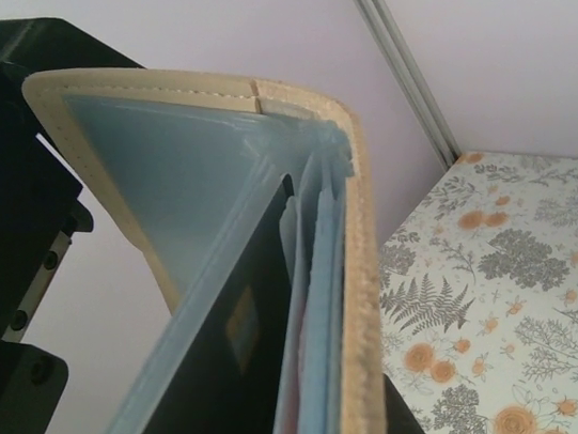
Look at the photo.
From where the camera stands, is the spot at pixel column 422, row 384 or the spot at pixel column 524, row 98 closer?
Answer:
The spot at pixel column 422, row 384 is nearer.
What depth would a depth sensor at the camera report for the spot at pixel column 51, row 319?
Answer:
It's roughly 23.0 inches from the lens.
Between the spot at pixel column 524, row 98 and the spot at pixel column 51, row 319, what's the distance?
Answer:
They're about 27.2 inches apart.
distance from camera to the spot at pixel column 234, row 14?
Answer:
That's 24.7 inches.
Tell me whether the spot at pixel column 92, row 144 is closer to the camera than the spot at pixel column 400, row 231.
Answer:
yes
Estimate the distance that separates the spot at pixel column 182, row 152 and the spot at pixel column 422, row 384.
Answer:
I'd say 19.5 inches.
What's the depth of the spot at pixel column 182, row 152 in this frame?
Answer:
It's roughly 4.6 inches from the lens.
